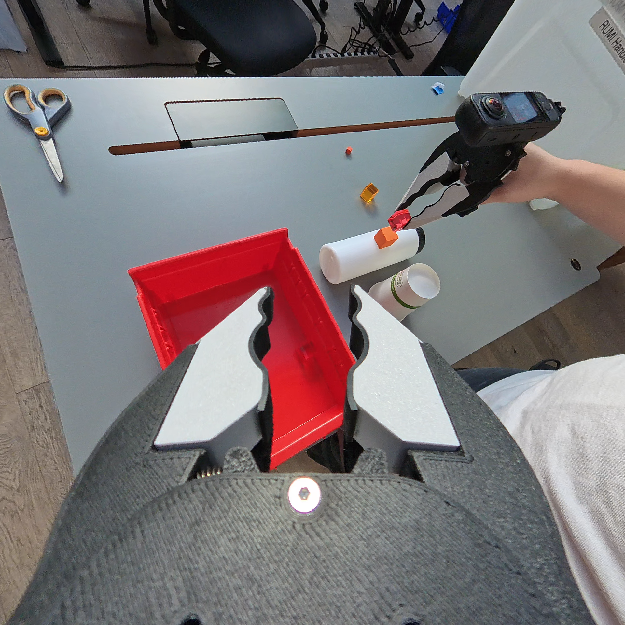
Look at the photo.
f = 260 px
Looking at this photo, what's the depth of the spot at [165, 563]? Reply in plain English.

Close to 0.042 meters.

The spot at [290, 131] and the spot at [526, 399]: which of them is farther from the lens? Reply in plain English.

I think the spot at [290, 131].

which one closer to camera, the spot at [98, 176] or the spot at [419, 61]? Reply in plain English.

That's the spot at [98, 176].

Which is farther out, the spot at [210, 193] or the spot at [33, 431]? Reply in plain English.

The more distant is the spot at [33, 431].

